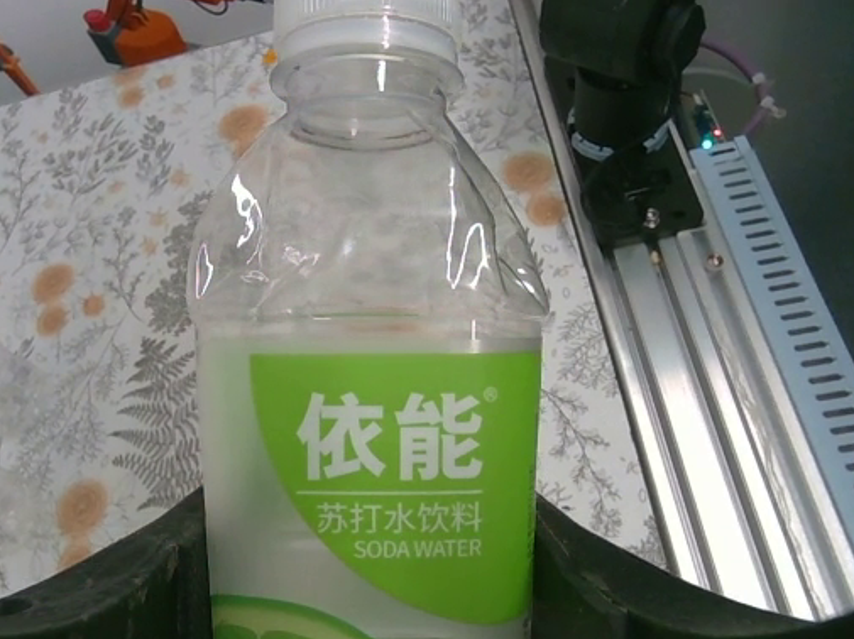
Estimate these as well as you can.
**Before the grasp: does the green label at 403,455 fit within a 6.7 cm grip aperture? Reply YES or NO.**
YES

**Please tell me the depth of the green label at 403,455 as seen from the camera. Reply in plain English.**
Approximately 9.2 cm.

